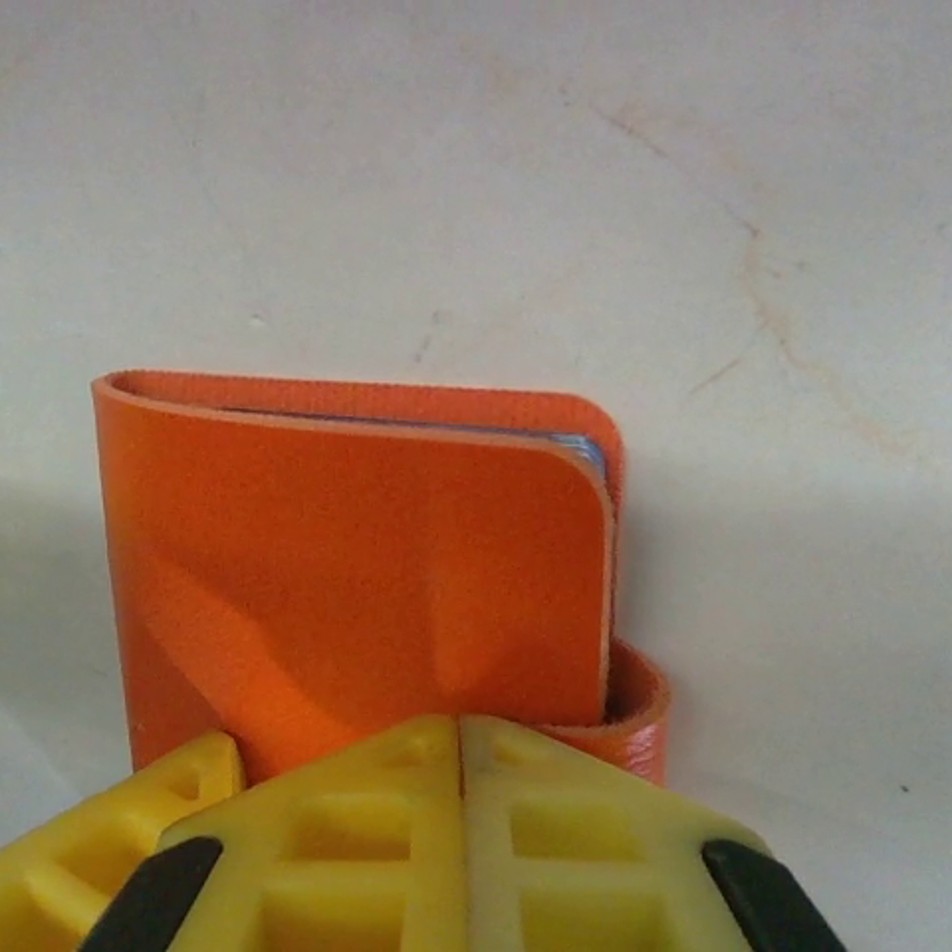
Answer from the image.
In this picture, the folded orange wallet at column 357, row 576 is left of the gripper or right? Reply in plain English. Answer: Relative to my fingers, the folded orange wallet at column 357, row 576 is on my left.
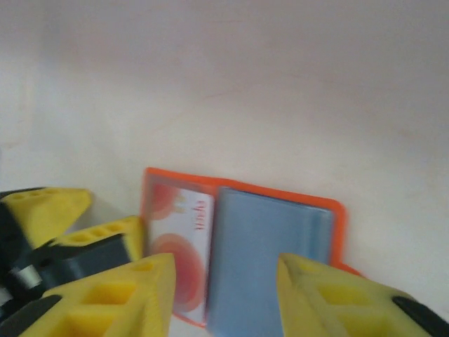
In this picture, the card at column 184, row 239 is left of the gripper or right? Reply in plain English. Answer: Relative to my fingers, the card at column 184, row 239 is on my left.
